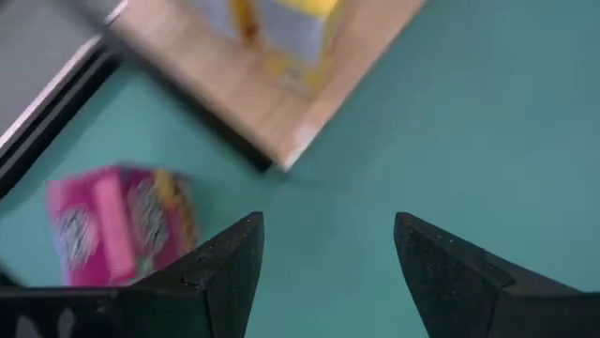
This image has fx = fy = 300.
<question>What depth would a depth sensor at the camera report for point [435, 28] (m)?</question>
<answer>About 0.311 m.</answer>
<question>Taking point [438, 259] as the closer one, how much farther is point [355, 161] (m)?</question>
<answer>About 0.225 m.</answer>
<question>Looking at this photo, what's the depth of point [284, 213] (m)?</question>
<answer>About 0.293 m.</answer>
<question>From this vantage point, how far off is point [35, 37] (m)?</question>
<answer>About 0.297 m.</answer>
<question>How far into the scene is point [580, 213], counting from the camera (m)?</question>
<answer>About 0.302 m.</answer>
<question>Range to point [408, 298] (m)?</question>
<answer>About 0.288 m.</answer>
